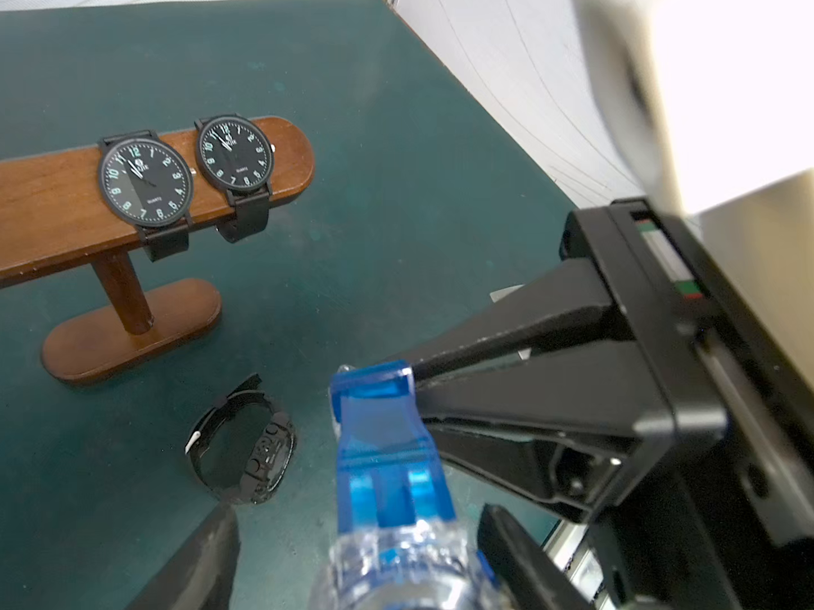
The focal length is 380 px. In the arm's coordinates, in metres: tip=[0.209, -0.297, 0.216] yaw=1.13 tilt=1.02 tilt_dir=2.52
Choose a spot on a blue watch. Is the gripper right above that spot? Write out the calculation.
Blue watch: at (379, 457)
Where the gripper would land: (358, 528)
Gap right in the image ≈ -0.002 m
Gap up in the image ≈ 0.012 m
Image right, in the arm's axes = (cos(yaw), sin(yaw)) = (cos(1.13), sin(1.13)) = (0.427, 0.904)
Image up, in the arm's axes = (-sin(yaw), cos(yaw)) = (-0.904, 0.427)
Move = gap right × image right + gap up × image up = -0.002 × (0.427, 0.904) + 0.012 × (-0.904, 0.427) = (-0.012, 0.003) m
New position = tip + move = (0.209, -0.297) + (-0.012, 0.003) = (0.197, -0.294) m
Distance to move = √((-0.012)² + 0.003²) = 0.012 m
Lined up (within 0.02 m)? 0.012 < 0.02, so yes
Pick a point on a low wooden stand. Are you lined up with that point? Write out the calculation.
Low wooden stand: at (0, 217)
Where the gripper would land: (358, 528)
Gap right in the image ≈ -0.140 m
Gap up in the image ≈ 0.107 m
Image right, in the arm's axes = (cos(yaw), sin(yaw)) = (cos(1.13), sin(1.13)) = (0.427, 0.904)
Image up, in the arm's axes = (-sin(yaw), cos(yaw)) = (-0.904, 0.427)
Move = gap right × image right + gap up × image up = -0.140 × (0.427, 0.904) + 0.107 × (-0.904, 0.427) = (-0.157, -0.081) m
New position = tip + move = (0.209, -0.297) + (-0.157, -0.081) = (0.052, -0.378) m
Distance to move = √((-0.157)² + (-0.081)²) = 0.177 m
Lined up (within 0.02 m)? 0.177 ≥ 0.02, so no
